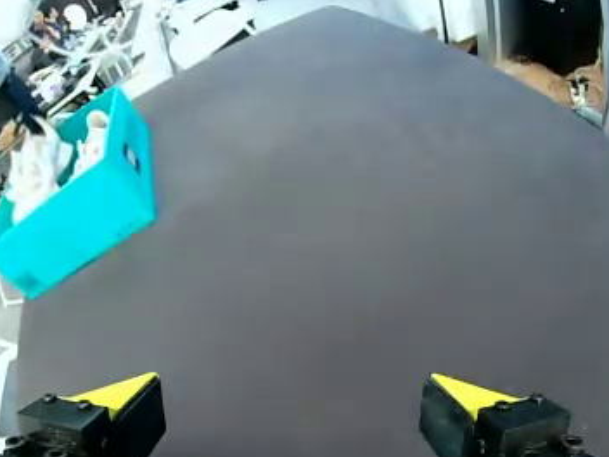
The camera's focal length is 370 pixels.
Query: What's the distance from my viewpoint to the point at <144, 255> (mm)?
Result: 501 millimetres.
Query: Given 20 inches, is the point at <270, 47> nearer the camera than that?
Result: No.
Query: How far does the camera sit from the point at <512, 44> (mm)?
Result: 1718 millimetres.
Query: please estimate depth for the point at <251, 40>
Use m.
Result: 0.987 metres.
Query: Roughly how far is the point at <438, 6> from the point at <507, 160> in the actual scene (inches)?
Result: 74.2 inches.
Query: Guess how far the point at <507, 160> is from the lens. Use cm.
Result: 41.5 centimetres.
